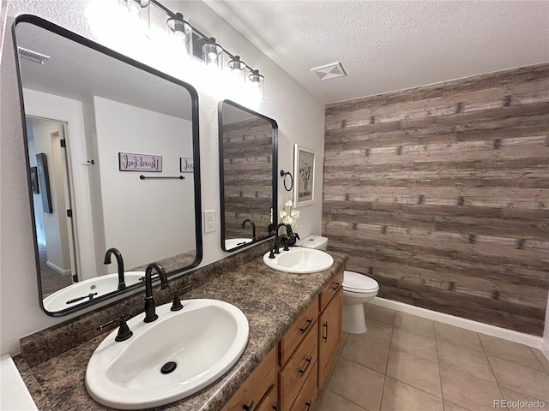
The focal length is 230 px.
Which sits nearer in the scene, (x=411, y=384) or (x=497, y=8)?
(x=497, y=8)

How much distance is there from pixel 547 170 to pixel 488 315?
1.32 meters

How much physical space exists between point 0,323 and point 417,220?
108 inches

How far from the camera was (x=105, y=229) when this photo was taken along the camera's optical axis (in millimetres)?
905

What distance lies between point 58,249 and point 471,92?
9.77ft

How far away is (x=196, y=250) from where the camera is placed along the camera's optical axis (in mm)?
1202

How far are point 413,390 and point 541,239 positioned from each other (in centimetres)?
159

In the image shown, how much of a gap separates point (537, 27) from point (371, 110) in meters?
1.20

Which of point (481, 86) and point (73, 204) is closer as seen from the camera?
point (73, 204)

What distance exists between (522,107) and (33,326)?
3202mm

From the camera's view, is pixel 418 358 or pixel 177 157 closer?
pixel 177 157

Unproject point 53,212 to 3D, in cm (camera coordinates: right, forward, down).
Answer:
(-74, 76, 2)

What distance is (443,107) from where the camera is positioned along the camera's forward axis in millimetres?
2096

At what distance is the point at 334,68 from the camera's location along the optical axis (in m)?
1.82

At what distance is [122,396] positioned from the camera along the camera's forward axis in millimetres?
548

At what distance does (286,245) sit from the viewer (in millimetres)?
1762

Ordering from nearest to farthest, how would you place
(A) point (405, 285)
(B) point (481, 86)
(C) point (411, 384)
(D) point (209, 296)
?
1. (D) point (209, 296)
2. (C) point (411, 384)
3. (B) point (481, 86)
4. (A) point (405, 285)

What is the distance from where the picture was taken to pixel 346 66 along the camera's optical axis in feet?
5.98

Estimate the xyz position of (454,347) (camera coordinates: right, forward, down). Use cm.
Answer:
(153, 193, 121)

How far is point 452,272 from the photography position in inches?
85.0

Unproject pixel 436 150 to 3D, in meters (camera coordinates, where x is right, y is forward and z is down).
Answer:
(1.53, 2.14, -0.52)

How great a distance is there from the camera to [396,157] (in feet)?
7.60

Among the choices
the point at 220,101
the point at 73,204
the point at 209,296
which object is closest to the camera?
the point at 73,204
